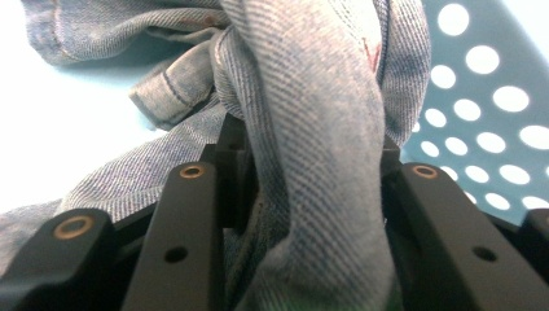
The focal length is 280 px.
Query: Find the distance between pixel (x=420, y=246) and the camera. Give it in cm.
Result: 6.4
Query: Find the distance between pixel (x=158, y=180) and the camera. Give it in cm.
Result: 10.0
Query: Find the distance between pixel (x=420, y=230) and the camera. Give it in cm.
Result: 6.4
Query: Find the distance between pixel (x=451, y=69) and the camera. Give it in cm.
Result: 9.4
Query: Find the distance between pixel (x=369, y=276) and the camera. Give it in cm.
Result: 6.1
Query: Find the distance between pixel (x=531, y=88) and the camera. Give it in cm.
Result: 7.8
